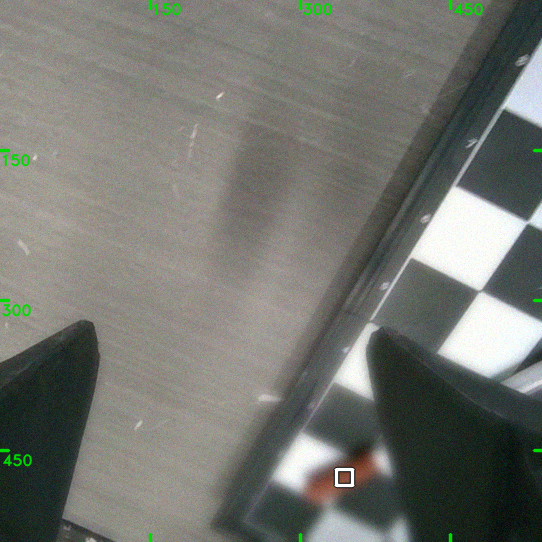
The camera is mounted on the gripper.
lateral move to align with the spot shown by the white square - 0.057 m to the right
